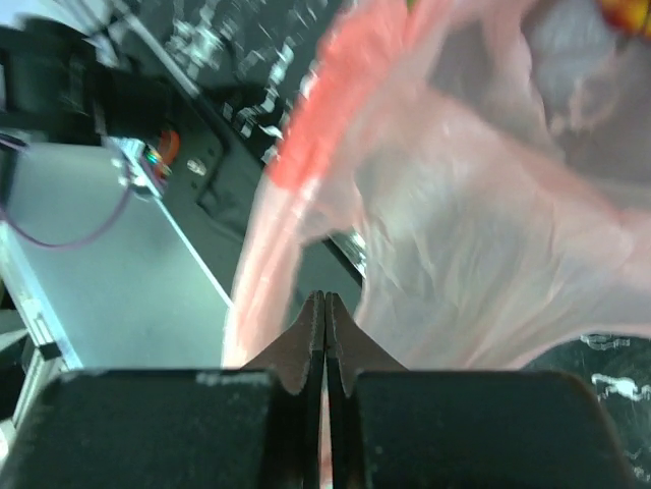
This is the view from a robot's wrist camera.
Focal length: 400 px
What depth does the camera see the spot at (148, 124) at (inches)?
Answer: 14.5 in, roughly.
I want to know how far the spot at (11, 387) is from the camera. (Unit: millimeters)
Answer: Close to 772 mm.
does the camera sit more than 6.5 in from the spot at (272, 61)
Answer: yes
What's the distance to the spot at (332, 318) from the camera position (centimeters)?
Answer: Approximately 11.2 cm.
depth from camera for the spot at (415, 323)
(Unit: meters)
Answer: Looks like 0.255 m.
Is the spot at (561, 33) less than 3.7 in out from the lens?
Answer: no
